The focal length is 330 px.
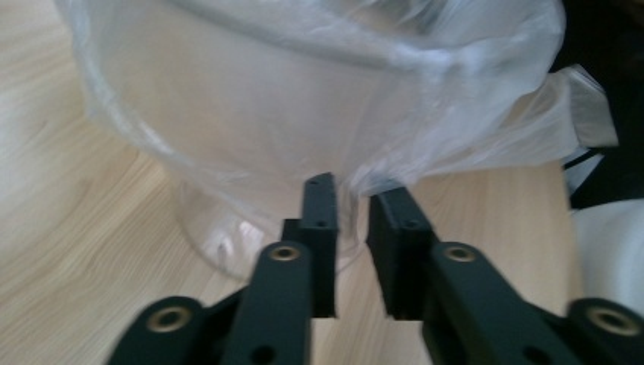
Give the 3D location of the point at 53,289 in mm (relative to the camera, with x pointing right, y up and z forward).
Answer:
(-140, -56, 171)

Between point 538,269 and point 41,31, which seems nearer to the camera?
point 538,269

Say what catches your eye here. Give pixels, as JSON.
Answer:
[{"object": "bag", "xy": [357, 178]}]

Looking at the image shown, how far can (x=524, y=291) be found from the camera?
0.782ft

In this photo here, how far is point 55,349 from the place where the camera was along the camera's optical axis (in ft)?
0.511

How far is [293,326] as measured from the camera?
0.052m

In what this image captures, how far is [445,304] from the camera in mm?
63

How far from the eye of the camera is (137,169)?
229 millimetres

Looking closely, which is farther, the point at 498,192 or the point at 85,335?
the point at 498,192

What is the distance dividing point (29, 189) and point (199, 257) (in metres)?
0.115

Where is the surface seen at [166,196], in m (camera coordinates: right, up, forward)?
(-0.104, -0.010, 0.220)

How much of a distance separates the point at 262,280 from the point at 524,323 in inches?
1.76

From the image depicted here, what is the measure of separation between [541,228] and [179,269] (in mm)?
288

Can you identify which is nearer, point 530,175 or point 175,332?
point 175,332

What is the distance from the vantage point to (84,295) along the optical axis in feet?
0.565

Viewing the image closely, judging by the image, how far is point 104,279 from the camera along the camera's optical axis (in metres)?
0.179

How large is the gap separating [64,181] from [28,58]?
0.145 metres

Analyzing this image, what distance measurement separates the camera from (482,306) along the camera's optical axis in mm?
55
